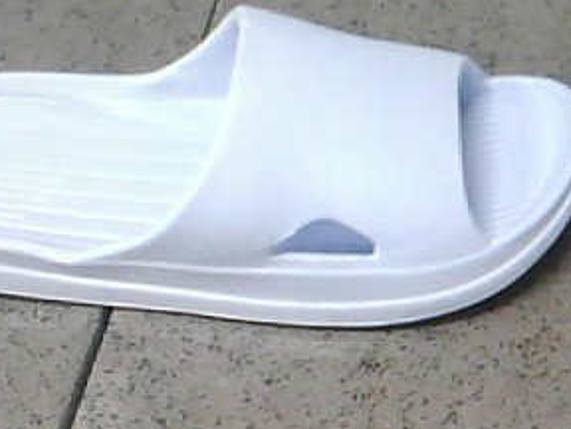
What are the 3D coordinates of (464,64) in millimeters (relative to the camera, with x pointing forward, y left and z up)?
(330, -61, 51)

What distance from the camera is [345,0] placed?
42.7cm

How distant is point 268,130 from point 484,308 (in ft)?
0.289

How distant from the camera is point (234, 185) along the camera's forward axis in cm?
28.5

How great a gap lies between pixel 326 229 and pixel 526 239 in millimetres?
63

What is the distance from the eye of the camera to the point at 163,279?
0.301 meters

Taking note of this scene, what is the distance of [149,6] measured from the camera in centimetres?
43.0

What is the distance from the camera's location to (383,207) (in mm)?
290

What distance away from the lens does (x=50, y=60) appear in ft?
1.337

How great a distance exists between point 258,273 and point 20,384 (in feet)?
0.253

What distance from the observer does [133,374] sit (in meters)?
0.299

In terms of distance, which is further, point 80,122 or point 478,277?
point 80,122

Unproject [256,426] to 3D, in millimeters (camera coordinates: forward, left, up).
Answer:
(282, 8, -61)

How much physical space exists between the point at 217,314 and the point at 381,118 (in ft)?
0.260

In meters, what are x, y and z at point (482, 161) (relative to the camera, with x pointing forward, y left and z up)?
(0.319, -0.065, 0.018)

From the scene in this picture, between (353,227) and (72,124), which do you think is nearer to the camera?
(353,227)

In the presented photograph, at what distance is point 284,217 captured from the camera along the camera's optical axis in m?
0.287

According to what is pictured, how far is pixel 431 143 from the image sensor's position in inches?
11.76

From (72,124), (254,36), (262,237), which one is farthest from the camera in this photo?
(72,124)

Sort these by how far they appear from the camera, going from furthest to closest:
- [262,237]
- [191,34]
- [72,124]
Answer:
[191,34], [72,124], [262,237]

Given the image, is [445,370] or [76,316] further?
[76,316]

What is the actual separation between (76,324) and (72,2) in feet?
0.566
